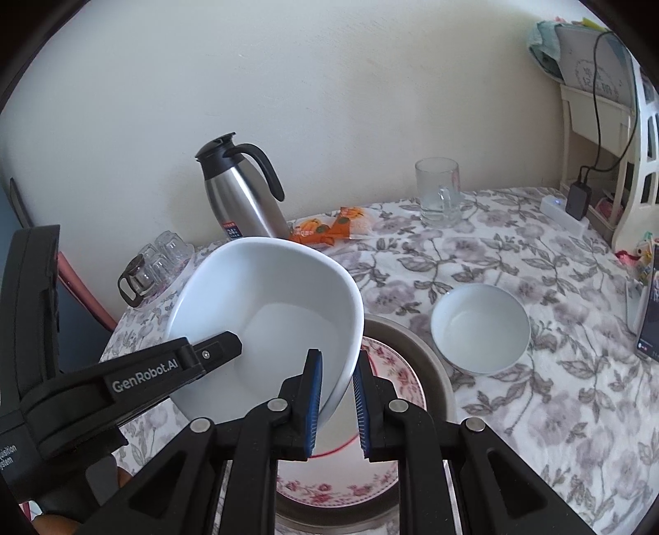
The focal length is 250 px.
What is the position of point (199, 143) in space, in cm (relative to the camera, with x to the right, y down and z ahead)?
(-34.2, -37.2, 49.6)

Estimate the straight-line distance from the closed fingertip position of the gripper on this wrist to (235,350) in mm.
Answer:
70

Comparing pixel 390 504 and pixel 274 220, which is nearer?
pixel 390 504

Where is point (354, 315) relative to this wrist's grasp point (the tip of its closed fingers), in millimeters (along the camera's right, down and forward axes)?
(8, -25, -18)

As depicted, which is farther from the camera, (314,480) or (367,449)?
(314,480)

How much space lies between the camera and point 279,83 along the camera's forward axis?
1.302 ft

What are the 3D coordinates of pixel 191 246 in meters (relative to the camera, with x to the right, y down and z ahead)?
(-0.436, -0.133, 0.677)

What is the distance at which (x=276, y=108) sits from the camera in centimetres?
43.9

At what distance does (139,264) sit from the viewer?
564 mm

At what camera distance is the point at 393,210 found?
1.685 ft

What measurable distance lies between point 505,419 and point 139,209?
102.6cm

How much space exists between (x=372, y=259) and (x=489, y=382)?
263mm

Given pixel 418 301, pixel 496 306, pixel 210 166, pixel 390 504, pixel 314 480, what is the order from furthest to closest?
1. pixel 210 166
2. pixel 418 301
3. pixel 496 306
4. pixel 314 480
5. pixel 390 504

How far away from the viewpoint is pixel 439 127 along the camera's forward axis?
1.436 feet

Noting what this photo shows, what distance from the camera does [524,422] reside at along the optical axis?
7.30 inches

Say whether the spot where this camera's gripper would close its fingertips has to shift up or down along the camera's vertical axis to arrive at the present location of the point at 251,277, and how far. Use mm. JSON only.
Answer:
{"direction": "up", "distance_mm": 45}

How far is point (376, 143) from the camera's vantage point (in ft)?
1.602

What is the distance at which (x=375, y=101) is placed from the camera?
16.46 inches

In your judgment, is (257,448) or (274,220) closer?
(257,448)

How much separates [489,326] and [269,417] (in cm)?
27.4

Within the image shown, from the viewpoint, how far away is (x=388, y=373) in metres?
0.247

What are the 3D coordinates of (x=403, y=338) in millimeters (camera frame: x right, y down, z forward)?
(71, 49, 249)

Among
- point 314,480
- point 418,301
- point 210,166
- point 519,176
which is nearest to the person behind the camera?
point 314,480

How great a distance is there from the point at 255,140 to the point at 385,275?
0.431m

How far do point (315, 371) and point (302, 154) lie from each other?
1.804 ft

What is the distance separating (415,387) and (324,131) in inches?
20.51

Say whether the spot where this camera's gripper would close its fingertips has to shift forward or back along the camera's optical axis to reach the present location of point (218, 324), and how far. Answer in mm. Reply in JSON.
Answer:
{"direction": "forward", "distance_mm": 24}
